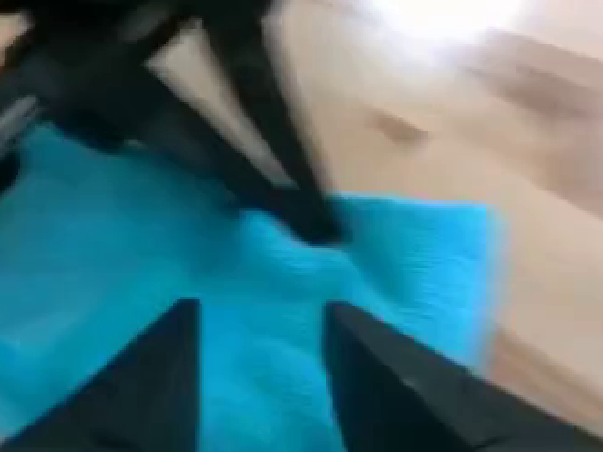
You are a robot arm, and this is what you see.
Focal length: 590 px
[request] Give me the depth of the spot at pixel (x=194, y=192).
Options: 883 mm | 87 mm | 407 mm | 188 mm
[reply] 188 mm
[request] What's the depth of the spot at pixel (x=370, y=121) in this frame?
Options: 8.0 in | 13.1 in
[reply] 8.0 in
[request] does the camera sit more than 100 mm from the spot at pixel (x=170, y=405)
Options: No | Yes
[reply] No
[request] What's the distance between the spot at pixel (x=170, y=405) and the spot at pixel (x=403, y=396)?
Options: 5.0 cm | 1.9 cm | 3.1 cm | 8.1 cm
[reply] 3.1 cm
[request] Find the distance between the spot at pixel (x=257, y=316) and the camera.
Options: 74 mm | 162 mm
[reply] 162 mm
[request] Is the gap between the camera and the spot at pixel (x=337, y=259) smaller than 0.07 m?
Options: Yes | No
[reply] No
